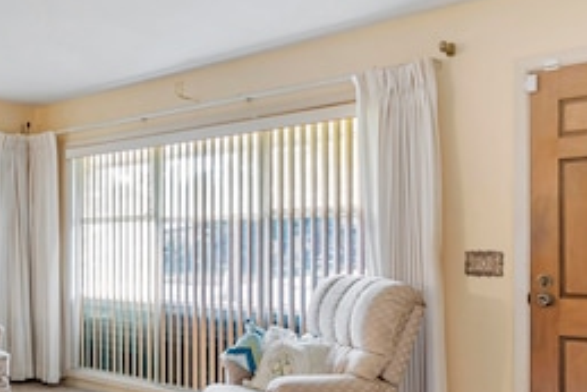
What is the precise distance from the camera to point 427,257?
3.96 meters

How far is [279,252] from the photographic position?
4.64 m

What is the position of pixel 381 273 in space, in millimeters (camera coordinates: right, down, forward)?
(463, 440, 4053)

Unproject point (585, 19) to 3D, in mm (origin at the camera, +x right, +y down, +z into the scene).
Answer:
(1349, -827, 3793)

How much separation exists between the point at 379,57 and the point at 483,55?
59 centimetres

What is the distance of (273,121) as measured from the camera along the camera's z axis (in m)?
4.70

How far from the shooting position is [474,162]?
158 inches

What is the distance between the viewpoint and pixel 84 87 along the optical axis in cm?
556

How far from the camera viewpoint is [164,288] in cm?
525

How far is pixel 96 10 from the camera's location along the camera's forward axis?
386 cm

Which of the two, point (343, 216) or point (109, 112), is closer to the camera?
point (343, 216)

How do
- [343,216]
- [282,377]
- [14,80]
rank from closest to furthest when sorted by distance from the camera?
[282,377]
[343,216]
[14,80]

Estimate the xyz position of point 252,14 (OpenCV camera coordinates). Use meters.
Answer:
(-0.26, -1.02, 4.11)

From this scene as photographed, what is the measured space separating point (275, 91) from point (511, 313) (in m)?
1.99

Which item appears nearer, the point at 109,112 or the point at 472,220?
the point at 472,220

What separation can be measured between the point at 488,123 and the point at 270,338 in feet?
5.30

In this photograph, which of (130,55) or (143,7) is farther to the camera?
(130,55)

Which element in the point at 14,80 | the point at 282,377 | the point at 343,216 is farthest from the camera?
the point at 14,80

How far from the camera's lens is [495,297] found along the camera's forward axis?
3.90m

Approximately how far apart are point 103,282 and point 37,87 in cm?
169

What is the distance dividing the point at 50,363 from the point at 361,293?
326 cm

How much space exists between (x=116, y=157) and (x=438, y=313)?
298cm

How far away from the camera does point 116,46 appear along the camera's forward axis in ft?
14.8
